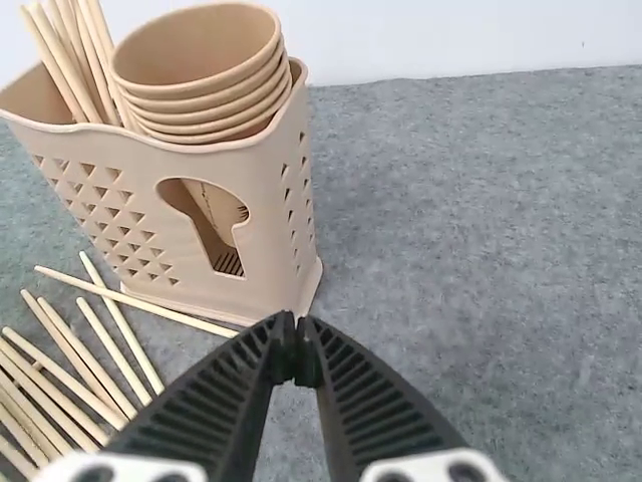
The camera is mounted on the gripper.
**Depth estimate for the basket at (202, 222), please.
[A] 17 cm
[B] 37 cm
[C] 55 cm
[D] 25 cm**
[D]

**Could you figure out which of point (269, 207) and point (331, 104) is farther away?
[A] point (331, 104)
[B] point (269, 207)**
[A]

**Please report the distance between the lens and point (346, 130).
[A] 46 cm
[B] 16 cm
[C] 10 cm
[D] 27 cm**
[A]

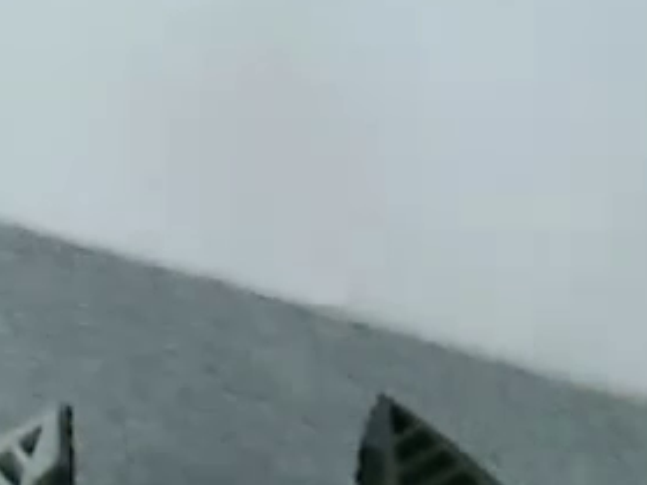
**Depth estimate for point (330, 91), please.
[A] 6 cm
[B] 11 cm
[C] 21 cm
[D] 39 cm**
[D]

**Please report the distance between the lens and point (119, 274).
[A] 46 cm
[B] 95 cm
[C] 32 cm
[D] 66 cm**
[A]

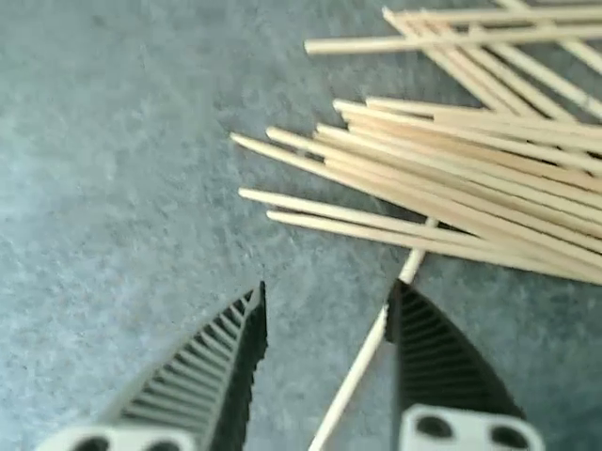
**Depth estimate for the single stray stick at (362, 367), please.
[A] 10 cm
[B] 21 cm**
[B]

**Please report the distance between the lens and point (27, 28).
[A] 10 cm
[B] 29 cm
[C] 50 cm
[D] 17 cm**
[B]

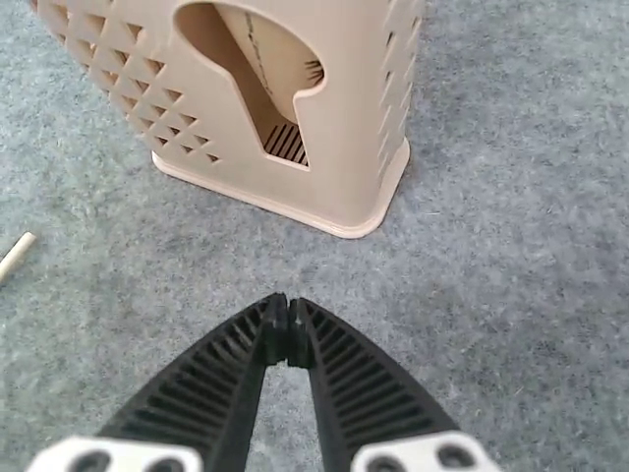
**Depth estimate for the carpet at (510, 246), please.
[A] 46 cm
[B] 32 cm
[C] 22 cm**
[C]

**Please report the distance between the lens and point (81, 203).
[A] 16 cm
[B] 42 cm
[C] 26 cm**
[C]

